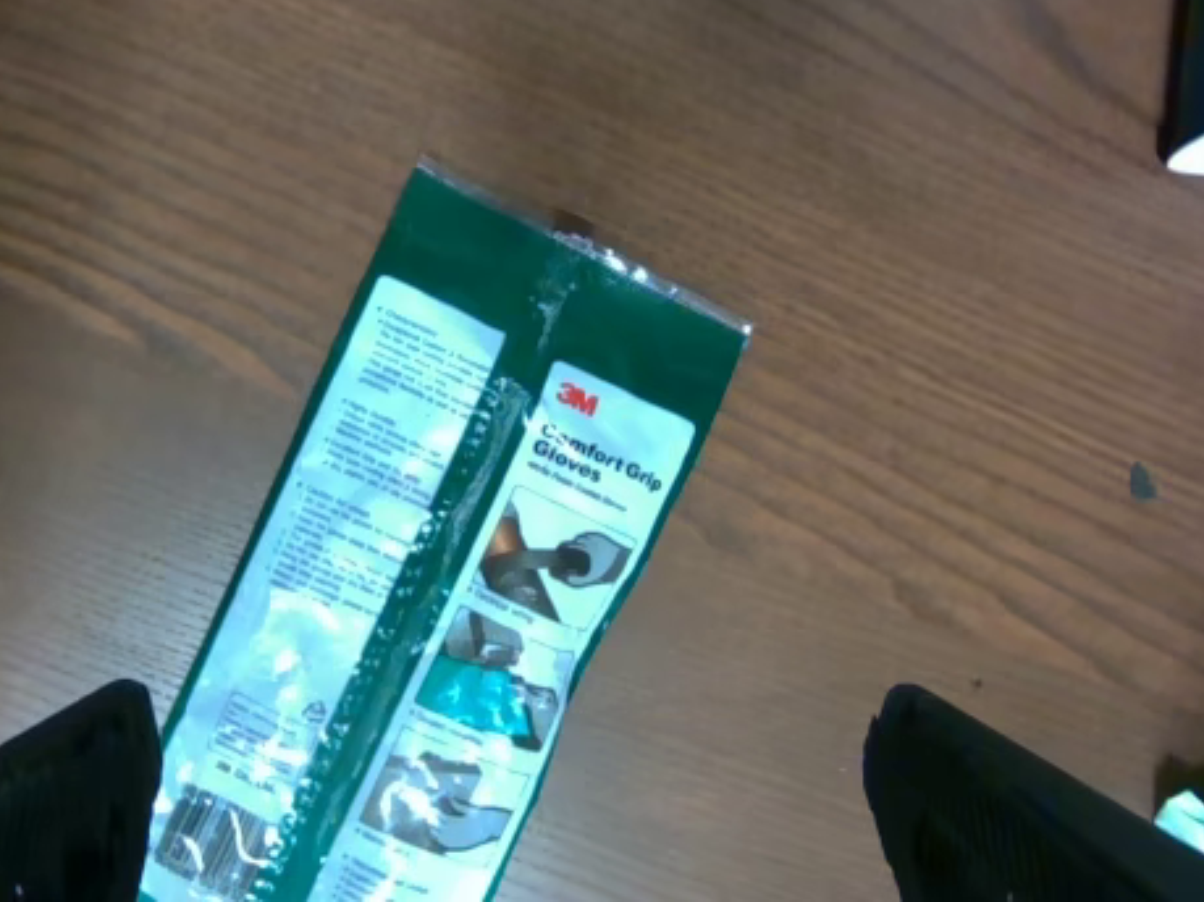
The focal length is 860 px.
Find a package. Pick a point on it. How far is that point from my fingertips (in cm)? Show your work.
Where the fingertips would meet: pixel (499, 732), depth ≈ 9.5 cm
Package: pixel (515, 402), depth ≈ 30.6 cm
Forward = object depth - fingertip depth = 30.6 - 9.5 = 21.1 cm
Right of the fingertips ≈ 0.3 cm
Down from the fingertips ≈ -4.4 cm
Distance = √(forward² + right² + down²) = √(21.1² + 0.3² + (-4.4)²) = 21.6 cm
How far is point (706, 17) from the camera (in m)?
0.318
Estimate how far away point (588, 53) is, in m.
0.316
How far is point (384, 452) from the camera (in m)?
0.306
